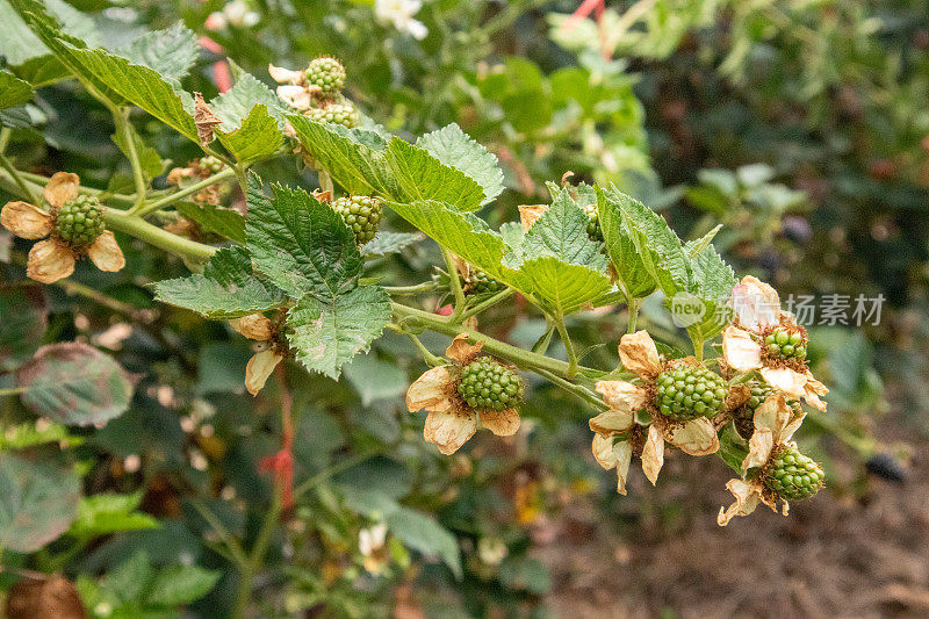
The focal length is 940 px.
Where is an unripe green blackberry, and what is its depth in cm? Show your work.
Position in the image: (690, 393)
Edges: (659, 394), (726, 393)
Size in pixels = sqrt((726 - 659)**2 + (394 - 393)**2) = 67 px
Real size ~ 1.3 cm
Depth = focal length * real size / size in pixels = 940 * 1.3 / 67 = 18.2 cm
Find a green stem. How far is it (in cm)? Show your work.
Position in the image: (490, 343)
Edges: (393, 306), (599, 375)
Size in pixels = sqrt((599 - 393)**2 + (375 - 306)**2) = 217 px
Real size ~ 4.8 cm
Depth = focal length * real size / size in pixels = 940 * 4.8 / 217 = 20.8 cm
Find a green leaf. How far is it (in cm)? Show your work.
Position in the image: (518, 275)
Edges: (390, 203), (597, 296)
Size in pixels = sqrt((597 - 390)**2 + (296 - 203)**2) = 227 px
Real size ~ 4.4 cm
Depth = focal length * real size / size in pixels = 940 * 4.4 / 227 = 18.2 cm
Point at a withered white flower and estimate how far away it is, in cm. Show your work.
Position in the image: (636, 402)
Edges: (623, 336), (656, 480)
Size in pixels = sqrt((656 - 623)**2 + (480 - 336)**2) = 148 px
Real size ~ 3.0 cm
Depth = focal length * real size / size in pixels = 940 * 3.0 / 148 = 19.1 cm
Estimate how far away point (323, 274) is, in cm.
19.8
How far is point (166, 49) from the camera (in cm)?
24.2
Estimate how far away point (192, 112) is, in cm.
19.9
